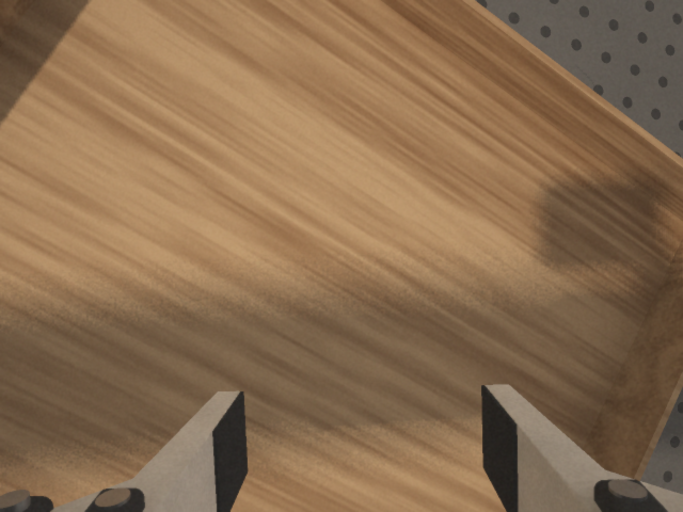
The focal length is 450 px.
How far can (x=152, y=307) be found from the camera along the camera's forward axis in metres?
0.14

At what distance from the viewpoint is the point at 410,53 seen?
0.531 feet

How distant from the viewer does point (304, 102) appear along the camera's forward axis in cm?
15.4

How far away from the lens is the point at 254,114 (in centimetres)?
15.0

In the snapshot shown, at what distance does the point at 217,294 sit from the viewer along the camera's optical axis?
0.480 ft

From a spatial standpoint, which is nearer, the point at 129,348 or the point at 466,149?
the point at 129,348

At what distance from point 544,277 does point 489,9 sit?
10.6cm

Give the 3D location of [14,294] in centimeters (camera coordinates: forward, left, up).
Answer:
(13.4, 9.8, -1.2)

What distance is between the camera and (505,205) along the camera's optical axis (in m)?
0.17

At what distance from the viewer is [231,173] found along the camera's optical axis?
0.486ft

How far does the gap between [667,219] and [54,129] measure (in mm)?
228

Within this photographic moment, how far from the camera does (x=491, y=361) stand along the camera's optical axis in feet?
0.54

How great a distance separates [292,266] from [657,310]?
5.69 inches

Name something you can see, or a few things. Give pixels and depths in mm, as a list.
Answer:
- tray (321, 248): 154 mm

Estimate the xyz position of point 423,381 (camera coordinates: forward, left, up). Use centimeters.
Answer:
(16.0, -2.9, -4.5)

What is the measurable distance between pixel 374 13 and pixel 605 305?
0.14 m

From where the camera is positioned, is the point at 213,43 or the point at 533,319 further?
the point at 533,319
